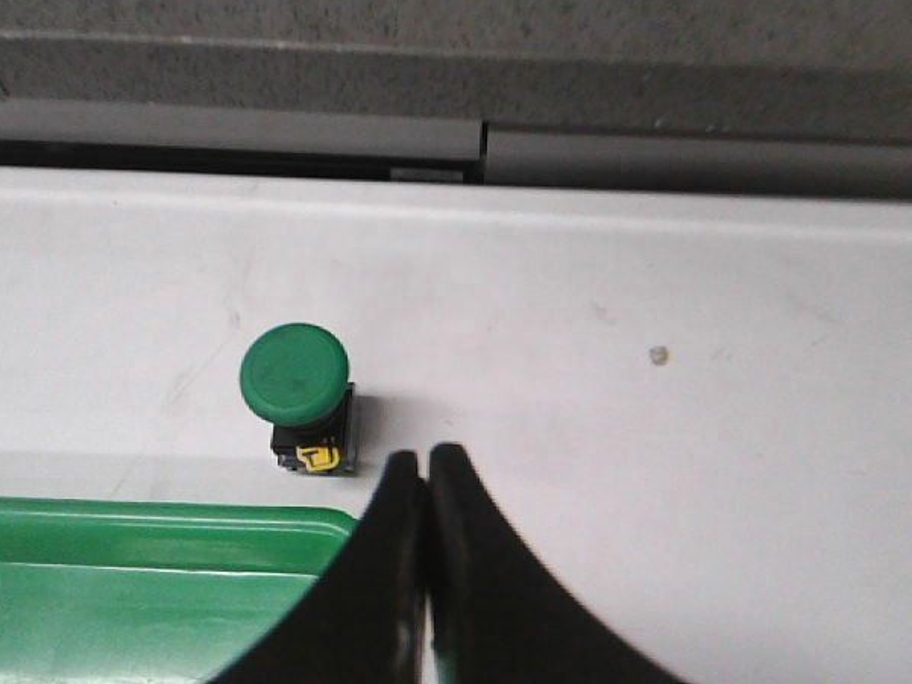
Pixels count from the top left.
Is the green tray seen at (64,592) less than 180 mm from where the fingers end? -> No
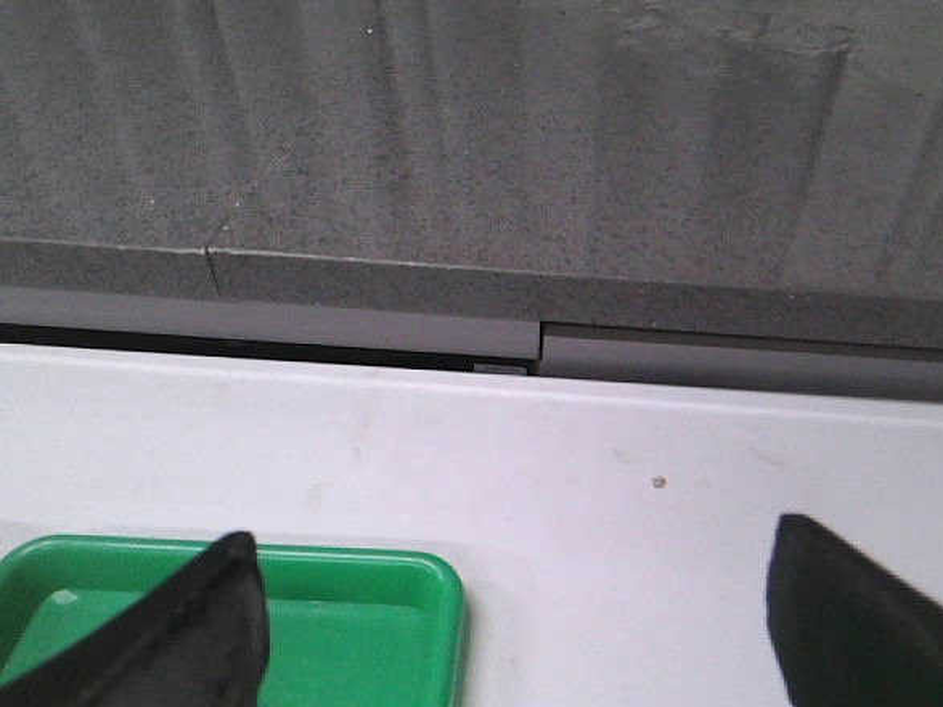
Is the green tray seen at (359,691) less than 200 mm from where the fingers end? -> No
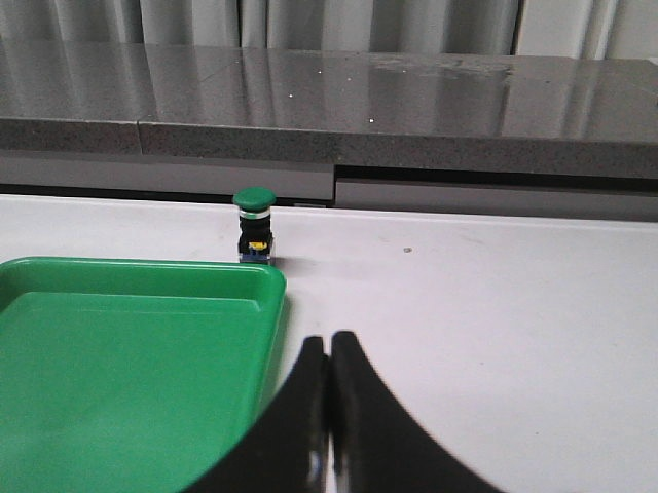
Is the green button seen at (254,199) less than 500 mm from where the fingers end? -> Yes
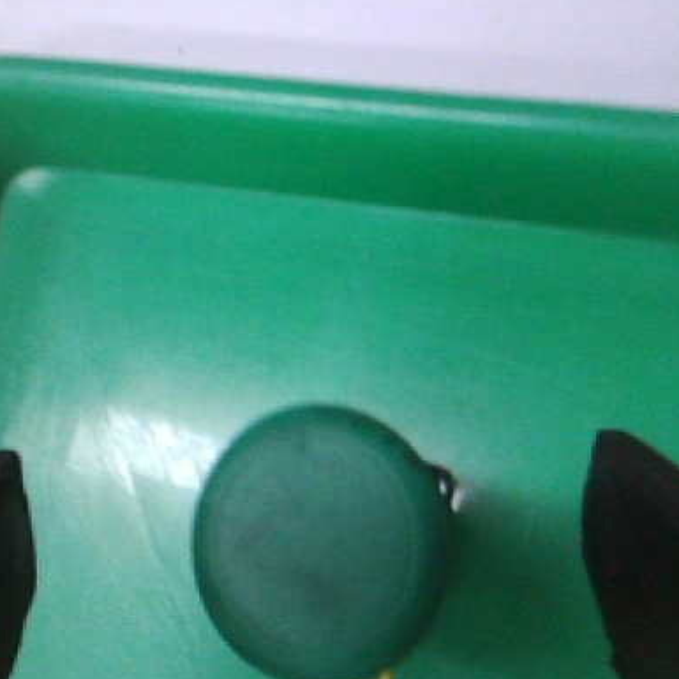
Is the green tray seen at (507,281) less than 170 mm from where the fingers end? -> Yes
